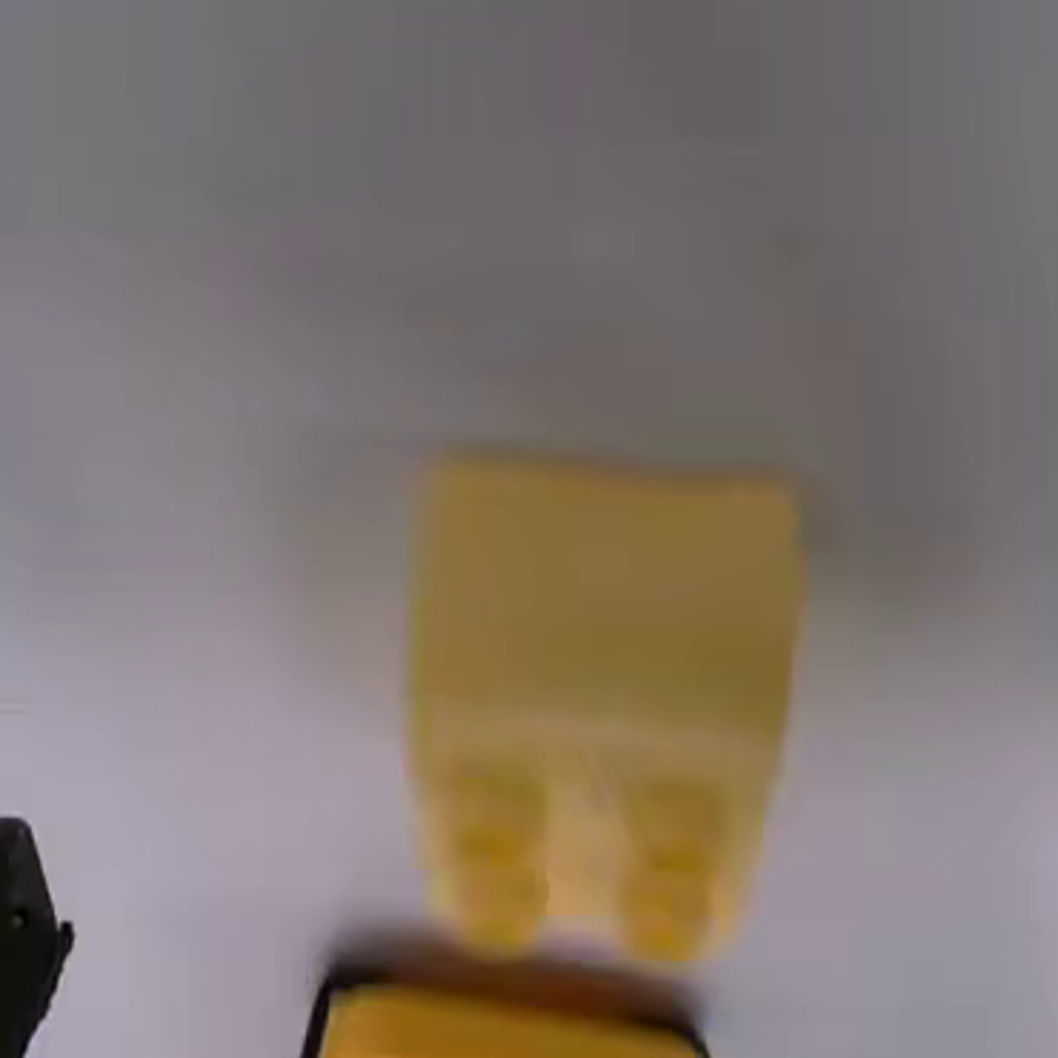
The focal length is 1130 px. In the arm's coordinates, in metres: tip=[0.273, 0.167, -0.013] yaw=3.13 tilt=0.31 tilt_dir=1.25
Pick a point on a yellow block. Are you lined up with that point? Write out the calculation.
Yellow block: at (607, 601)
Where the gripper would land: (599, 804)
Error right in the image ≈ 0.001 m
Error up in the image ≈ 0.019 m
Image right, in the arm's axes = (cos(yaw), sin(yaw)) = (cos(3.13), sin(3.13)) = (-1.000, 0.012)
Image up, in the arm's axes = (-sin(yaw), cos(yaw)) = (-0.012, -1.000)
Move = error right × image right + error up × image up = 0.001 × (-1.000, 0.012) + 0.019 × (-0.012, -1.000) = (-0.001, -0.019) m
Goal = tip + move = (0.273, 0.167) + (-0.001, -0.019) = (0.272, 0.148) m
Length of the move = √((-0.001)² + (-0.019)²) = 0.019 m
Lined up (within 0.02 m)? 0.019 < 0.02, so yes
